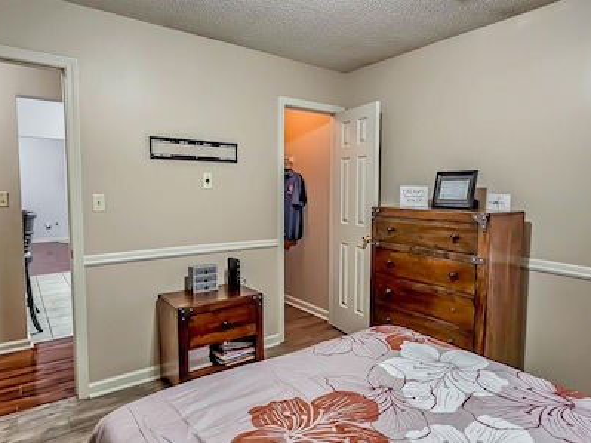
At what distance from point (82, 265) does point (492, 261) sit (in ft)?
7.73

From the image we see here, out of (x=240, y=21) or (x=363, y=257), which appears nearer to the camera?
(x=240, y=21)

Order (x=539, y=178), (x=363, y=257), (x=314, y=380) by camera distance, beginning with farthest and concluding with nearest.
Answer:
(x=363, y=257) > (x=539, y=178) > (x=314, y=380)

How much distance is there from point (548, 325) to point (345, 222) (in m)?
1.70

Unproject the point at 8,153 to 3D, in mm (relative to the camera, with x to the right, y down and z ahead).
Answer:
(-2136, -509, 3184)

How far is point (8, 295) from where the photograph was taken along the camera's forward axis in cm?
324

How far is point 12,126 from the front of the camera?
3202mm

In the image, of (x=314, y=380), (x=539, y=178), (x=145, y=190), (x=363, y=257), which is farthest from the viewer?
(x=363, y=257)

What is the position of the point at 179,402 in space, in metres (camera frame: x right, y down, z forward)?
(-0.34, 0.54, 1.24)

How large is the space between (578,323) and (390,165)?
5.50 feet

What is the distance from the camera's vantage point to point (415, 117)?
9.87 feet

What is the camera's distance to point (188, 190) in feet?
9.50

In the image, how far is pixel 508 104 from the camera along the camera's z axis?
2.43 meters

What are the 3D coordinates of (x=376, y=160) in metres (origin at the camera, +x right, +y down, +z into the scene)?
(0.64, -0.47, 3.14)

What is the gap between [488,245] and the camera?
2.09 m

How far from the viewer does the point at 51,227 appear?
8.17 m

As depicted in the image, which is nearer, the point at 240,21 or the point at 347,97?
the point at 240,21

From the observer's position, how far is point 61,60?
94.4 inches

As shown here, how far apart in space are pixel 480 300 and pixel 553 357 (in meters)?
0.67

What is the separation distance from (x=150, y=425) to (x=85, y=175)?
182 centimetres

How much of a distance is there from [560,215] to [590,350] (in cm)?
74

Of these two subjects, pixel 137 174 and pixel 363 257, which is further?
pixel 363 257

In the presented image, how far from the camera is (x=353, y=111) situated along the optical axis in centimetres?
332
